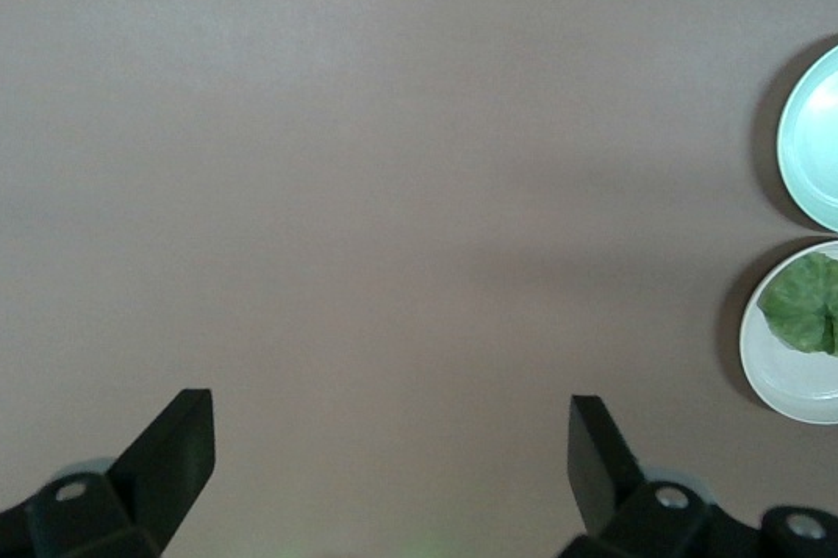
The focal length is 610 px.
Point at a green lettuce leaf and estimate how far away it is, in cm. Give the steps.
Pixel: (820, 307)
Edges: (805, 255), (836, 355)
Size in pixels = √((836 - 805)² + (355 - 255)²) = 105 px
Actual size ≈ 11.1 cm
Depth = focal length · actual size / size in pixels = 610 · 11.1 / 105 = 64.5 cm
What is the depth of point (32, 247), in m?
0.616
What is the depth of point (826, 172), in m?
0.593
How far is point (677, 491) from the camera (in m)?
0.104
